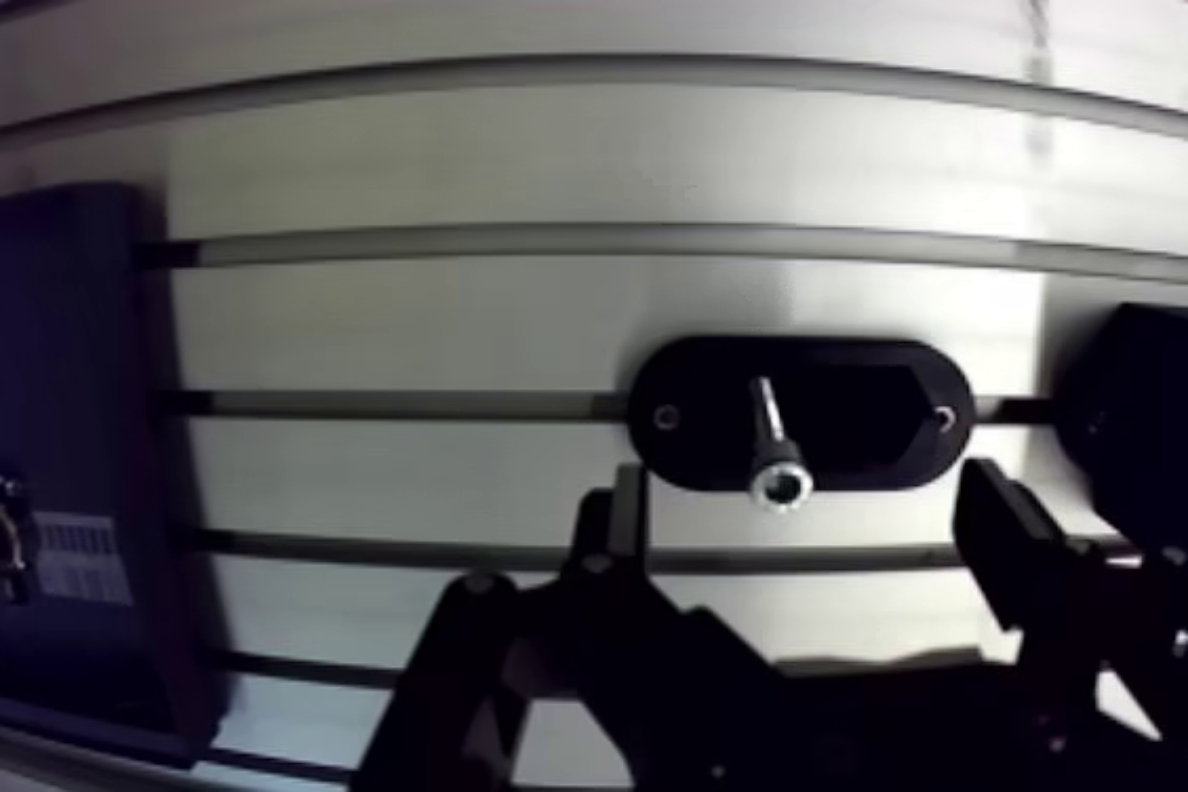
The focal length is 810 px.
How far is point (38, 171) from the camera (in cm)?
21.7
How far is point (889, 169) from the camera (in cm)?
22.4
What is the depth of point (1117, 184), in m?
0.225
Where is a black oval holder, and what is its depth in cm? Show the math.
Position in the image: (875, 392)
Edges: (626, 413), (974, 413)
Size in pixels = 974 - 626 = 348 px
Real size ≈ 10.4 cm
Depth = focal length * real size / size in pixels = 810 * 10.4 / 348 = 24.2 cm
